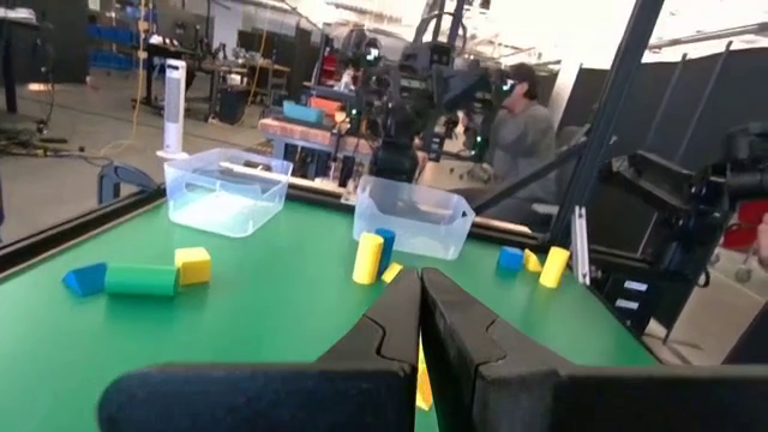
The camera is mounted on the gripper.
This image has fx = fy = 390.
Operator: Where would the green cylinder be in the camera's coordinate system (x right, y down, z forward)? Give x, y, z in cm.
Robot: (-25.3, 6.0, 38.4)
